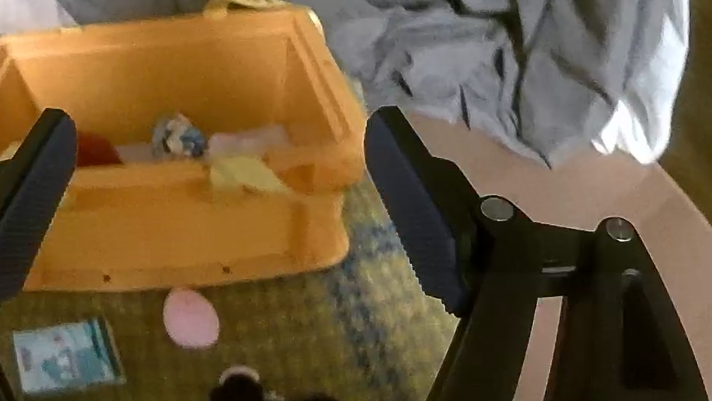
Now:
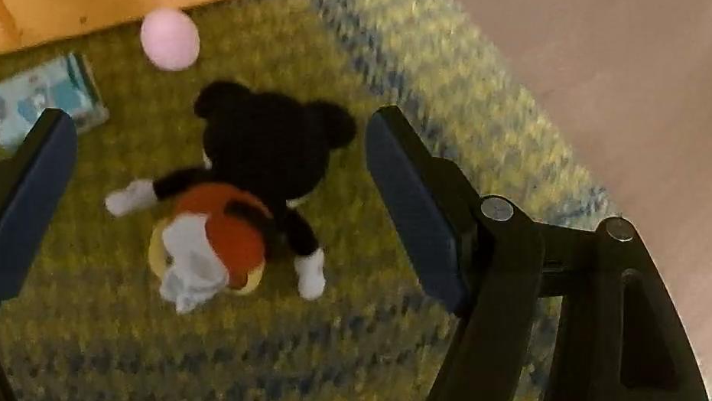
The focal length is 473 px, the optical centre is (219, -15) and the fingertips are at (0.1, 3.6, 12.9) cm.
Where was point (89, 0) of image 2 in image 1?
[115, 261]
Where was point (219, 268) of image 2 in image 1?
out of view
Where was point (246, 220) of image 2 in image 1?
out of view
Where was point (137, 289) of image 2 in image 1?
out of view
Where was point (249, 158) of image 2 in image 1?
out of view
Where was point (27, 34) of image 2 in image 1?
[50, 277]
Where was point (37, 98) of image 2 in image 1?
[62, 359]
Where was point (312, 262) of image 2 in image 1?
out of view
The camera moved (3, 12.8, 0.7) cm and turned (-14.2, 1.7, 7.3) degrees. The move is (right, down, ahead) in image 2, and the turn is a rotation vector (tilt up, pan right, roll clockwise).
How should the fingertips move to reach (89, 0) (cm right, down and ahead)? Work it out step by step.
In image 1: (115, 261)
Lens distortion: too large to triangulate
Estimated depth ≈ 34.5 cm
Right of the camera ≈ -9.8 cm
Down from the camera ≈ 1.1 cm
Offset = (right, down, depth) - fingertips = (-9.8, 1.1, 34.5) - (0.1, 3.6, 12.9) = (-9.9, -2.5, 21.6) cm
Between the fingers? no
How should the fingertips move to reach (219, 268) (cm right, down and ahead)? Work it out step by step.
In image 1: out of view, so can't triangulate
Estimated depth ≈ 15.2 cm
Right of the camera ≈ 0.0 cm
Down from the camera ≈ 10.4 cm
Offset = (right, down, depth) - fingertips = (0.0, 10.4, 15.2) - (0.1, 3.6, 12.9) = (-0.1, 6.8, 2.3) cm
Between the fingers? no
